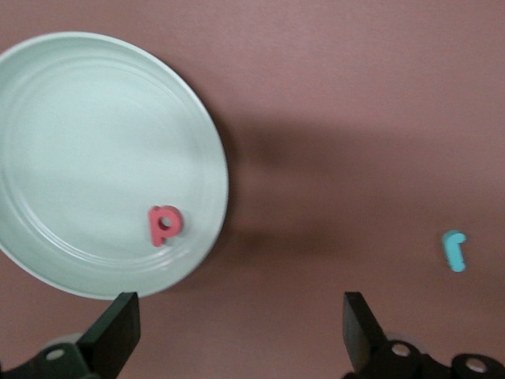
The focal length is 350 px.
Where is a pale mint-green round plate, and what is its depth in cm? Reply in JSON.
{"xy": [29, 128], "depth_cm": 26.3}
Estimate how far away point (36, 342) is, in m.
0.321
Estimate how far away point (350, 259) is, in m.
0.283
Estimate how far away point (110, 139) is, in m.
0.263
